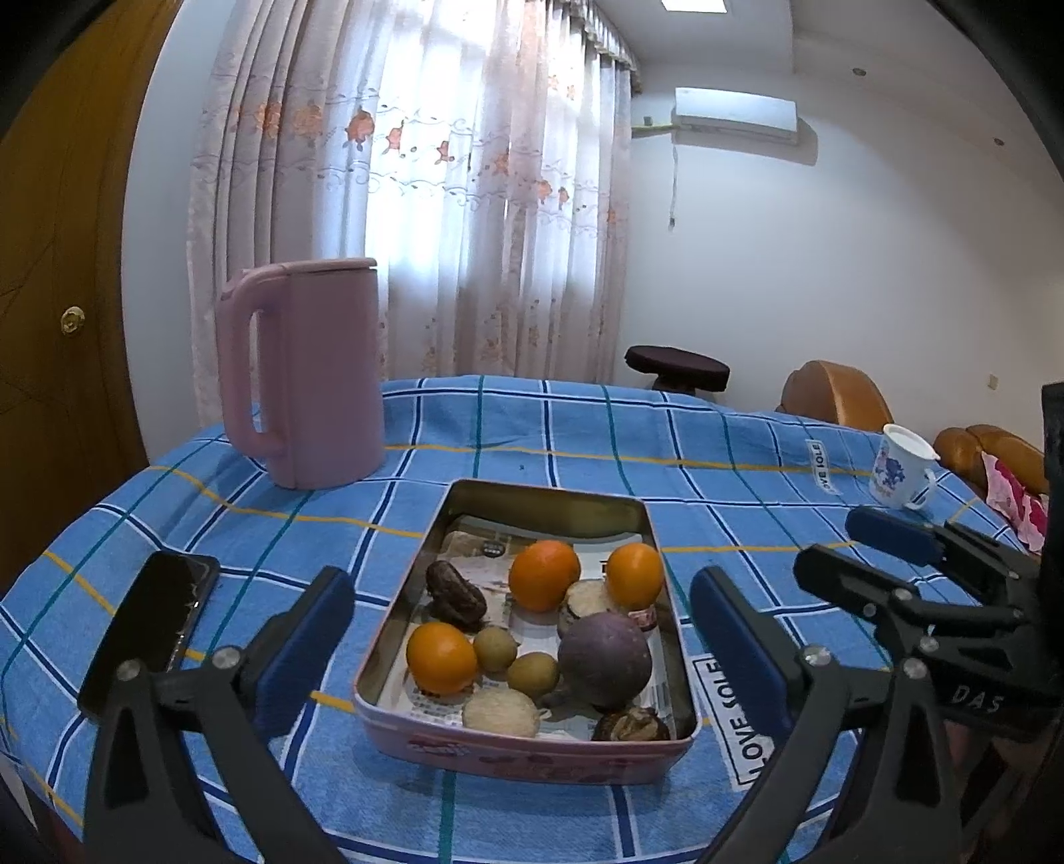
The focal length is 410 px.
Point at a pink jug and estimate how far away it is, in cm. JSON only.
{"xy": [319, 388], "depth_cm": 32.8}
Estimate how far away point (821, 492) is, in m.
0.420
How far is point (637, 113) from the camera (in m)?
1.929
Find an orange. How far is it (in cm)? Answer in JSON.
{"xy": [544, 568], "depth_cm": 23.2}
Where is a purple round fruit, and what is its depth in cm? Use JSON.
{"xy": [604, 655], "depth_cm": 16.9}
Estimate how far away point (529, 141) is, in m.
1.267
